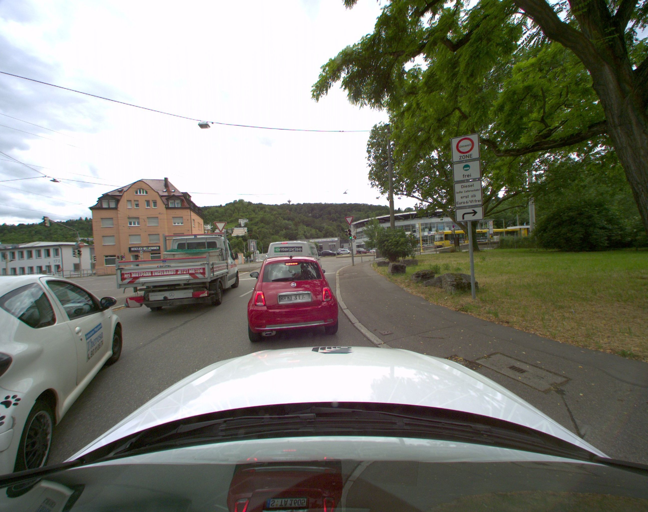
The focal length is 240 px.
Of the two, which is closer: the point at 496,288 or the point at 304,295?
the point at 304,295

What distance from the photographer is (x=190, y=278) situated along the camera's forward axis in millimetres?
6335

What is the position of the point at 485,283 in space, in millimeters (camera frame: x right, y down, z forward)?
(4911, 890, 7597)

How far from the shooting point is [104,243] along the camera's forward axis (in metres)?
43.4

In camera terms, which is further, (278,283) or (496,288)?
(496,288)

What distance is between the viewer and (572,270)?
852 centimetres

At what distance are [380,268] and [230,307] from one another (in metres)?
9.47

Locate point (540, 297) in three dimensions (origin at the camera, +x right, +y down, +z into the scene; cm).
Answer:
(466, 93, 532)

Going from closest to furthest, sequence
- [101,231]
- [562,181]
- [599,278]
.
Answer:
[599,278], [562,181], [101,231]

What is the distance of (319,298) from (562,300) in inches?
200

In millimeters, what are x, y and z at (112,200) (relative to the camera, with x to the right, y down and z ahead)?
(-38850, -9574, 43695)

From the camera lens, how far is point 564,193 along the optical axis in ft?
67.4

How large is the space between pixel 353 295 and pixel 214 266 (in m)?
4.26

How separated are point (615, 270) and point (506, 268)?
3.25 meters

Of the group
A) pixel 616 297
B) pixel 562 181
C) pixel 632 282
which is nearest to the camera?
pixel 616 297

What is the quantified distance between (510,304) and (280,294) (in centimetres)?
485

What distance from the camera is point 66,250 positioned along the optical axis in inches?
1949

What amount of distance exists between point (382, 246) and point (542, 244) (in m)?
15.2

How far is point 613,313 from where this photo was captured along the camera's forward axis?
13.5 feet

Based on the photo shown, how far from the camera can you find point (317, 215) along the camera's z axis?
36.7 meters

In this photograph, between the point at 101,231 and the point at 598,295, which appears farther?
the point at 101,231

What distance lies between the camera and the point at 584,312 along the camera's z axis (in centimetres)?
436

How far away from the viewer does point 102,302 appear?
10.9 ft
